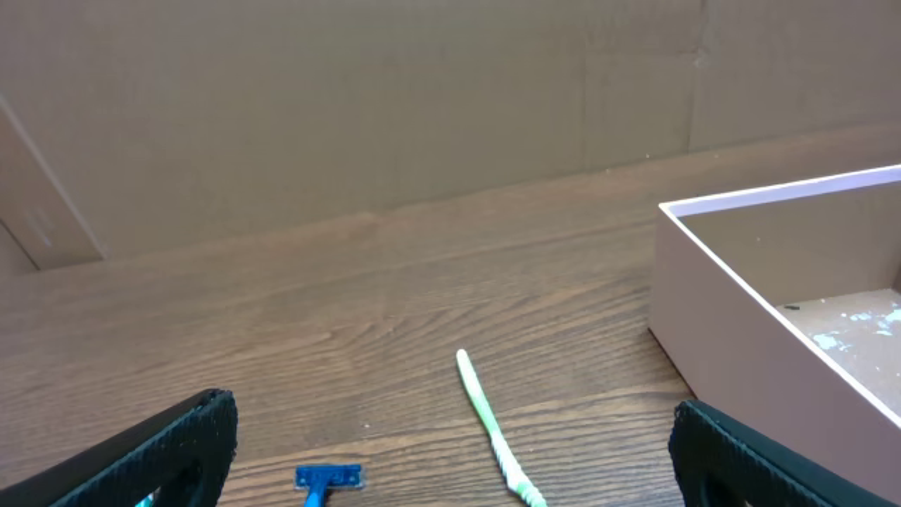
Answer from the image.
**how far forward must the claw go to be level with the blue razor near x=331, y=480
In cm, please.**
10.8

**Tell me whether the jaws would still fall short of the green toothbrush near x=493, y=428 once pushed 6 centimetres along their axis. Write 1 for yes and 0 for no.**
1

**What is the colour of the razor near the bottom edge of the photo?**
The razor is blue.

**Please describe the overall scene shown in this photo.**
The photo shows a wooden surface with a razor and a slender, pale green and white object lying on it, and an open box standing at the right. Two dark gripper fingers extend into view from the lower corners. A plain brownish panel, resembling cardboard, forms the background.

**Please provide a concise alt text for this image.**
Two dark gripper fingers frame small items on a wooden surface beside an open box.

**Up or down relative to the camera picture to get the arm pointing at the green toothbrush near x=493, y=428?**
down

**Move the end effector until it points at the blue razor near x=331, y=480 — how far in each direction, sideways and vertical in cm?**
left 6.9 / down 16.1

